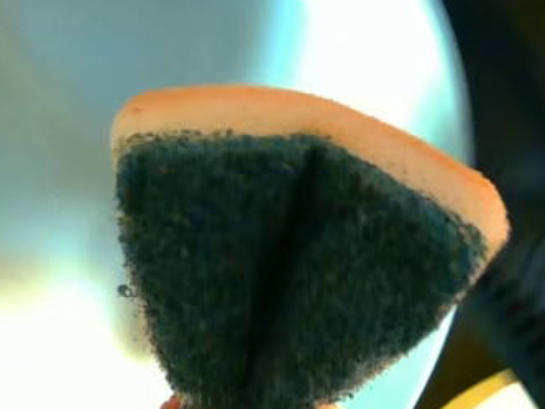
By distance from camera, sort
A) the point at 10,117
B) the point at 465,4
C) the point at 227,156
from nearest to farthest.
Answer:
1. the point at 227,156
2. the point at 10,117
3. the point at 465,4

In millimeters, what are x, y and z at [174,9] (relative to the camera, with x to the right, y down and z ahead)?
(-24, -48, 129)

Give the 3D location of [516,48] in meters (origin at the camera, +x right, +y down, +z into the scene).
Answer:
(0.085, -0.054, 0.190)

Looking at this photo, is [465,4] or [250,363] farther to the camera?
[465,4]

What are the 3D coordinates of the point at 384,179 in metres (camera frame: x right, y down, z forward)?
(0.014, -0.003, 0.066)

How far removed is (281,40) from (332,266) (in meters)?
0.093

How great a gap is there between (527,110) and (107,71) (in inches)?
5.96

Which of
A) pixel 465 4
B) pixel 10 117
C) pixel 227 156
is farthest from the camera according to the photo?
pixel 465 4

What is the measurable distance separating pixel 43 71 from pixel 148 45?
26mm

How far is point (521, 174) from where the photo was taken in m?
0.203

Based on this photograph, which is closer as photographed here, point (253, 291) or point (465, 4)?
point (253, 291)

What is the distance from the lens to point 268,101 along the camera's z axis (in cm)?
7.1

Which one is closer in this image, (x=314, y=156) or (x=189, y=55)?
(x=314, y=156)

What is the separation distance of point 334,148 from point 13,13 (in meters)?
0.085

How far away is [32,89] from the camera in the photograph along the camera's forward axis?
11.7cm

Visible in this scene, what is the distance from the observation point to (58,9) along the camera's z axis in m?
0.116

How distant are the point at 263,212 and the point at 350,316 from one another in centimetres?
1.8

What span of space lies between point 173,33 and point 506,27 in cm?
11.9

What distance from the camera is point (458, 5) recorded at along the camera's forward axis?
173 millimetres

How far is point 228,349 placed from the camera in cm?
7.0

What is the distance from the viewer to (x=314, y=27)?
0.483 ft

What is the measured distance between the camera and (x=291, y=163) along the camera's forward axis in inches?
2.58

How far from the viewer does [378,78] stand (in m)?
0.156
